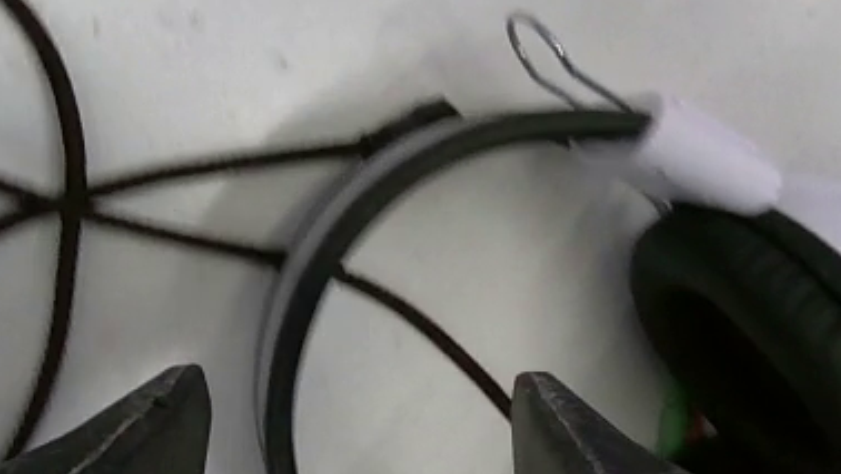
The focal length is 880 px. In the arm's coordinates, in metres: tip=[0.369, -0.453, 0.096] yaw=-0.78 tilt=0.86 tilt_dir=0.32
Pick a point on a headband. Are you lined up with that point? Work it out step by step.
Headband: at (281, 417)
Where the gripper would land, going straight down: (270, 343)
Error right in the picture ≈ 0.003 m
Error up in the picture ≈ -0.017 m
Picture right, in the arm's axes = (cos(yaw), sin(yaw)) = (cos(-0.78), sin(-0.78)) = (0.711, -0.703)
Picture up, in the arm's axes = (-sin(yaw), cos(yaw)) = (0.703, 0.711)
Move = error right × picture right + error up × picture up = 0.003 × (0.711, -0.703) + (-0.017) × (0.703, 0.711) = (-0.010, -0.014) m
Goal = tip + move = (0.369, -0.453) + (-0.010, -0.014) = (0.359, -0.467) m
Distance to move = √((-0.010)² + (-0.014)²) = 0.017 m
Lined up (within 0.02 m)? 0.017 < 0.02, so yes
